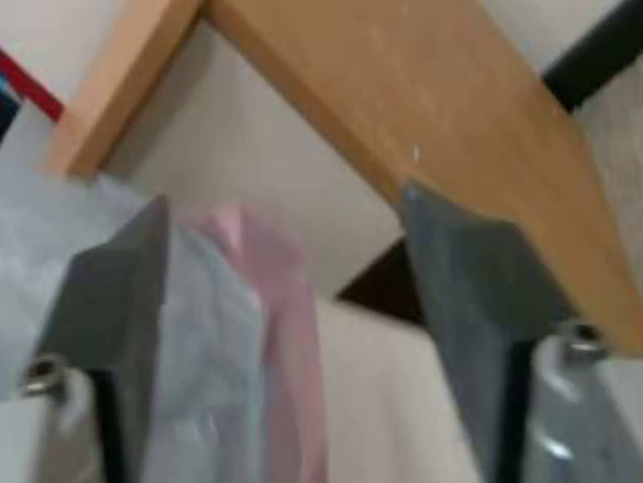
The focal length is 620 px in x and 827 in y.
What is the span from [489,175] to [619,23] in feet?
1.169

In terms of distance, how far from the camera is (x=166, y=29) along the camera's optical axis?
0.283 metres

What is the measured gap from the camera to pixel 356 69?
0.361m

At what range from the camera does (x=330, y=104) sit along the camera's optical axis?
322mm

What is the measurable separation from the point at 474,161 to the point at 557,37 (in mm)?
344

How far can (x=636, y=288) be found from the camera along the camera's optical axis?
1.962ft

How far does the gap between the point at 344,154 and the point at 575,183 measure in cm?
34.4

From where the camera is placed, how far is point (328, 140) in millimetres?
330

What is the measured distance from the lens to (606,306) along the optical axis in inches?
20.08

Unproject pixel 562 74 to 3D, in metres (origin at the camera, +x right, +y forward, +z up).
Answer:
(0.267, 0.722, 0.142)

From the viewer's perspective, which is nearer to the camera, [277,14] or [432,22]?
[277,14]

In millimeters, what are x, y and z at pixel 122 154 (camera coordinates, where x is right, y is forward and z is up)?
(-114, 339, 37)

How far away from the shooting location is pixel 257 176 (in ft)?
1.161

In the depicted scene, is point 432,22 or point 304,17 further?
point 432,22

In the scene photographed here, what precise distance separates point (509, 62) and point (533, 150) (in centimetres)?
10.3

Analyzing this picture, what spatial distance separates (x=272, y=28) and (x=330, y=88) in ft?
0.132

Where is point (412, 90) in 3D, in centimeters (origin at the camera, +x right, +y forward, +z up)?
(5.8, 41.1, 7.5)

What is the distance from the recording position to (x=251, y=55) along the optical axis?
303mm

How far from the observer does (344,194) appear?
36.1 cm

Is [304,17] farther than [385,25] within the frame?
No

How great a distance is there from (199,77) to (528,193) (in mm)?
285
